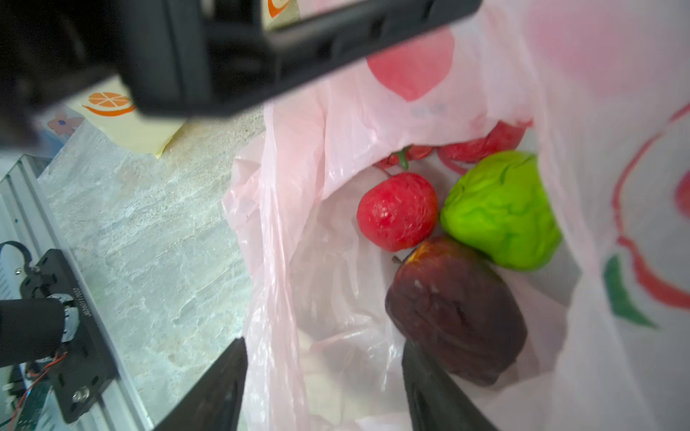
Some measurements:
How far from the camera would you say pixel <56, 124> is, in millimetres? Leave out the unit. 408
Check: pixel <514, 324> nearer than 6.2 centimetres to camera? no
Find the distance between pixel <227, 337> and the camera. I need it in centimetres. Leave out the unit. 23.9
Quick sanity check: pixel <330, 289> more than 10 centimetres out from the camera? yes
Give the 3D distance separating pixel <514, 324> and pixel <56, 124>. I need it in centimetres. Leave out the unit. 66.4
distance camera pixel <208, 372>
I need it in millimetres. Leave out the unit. 76
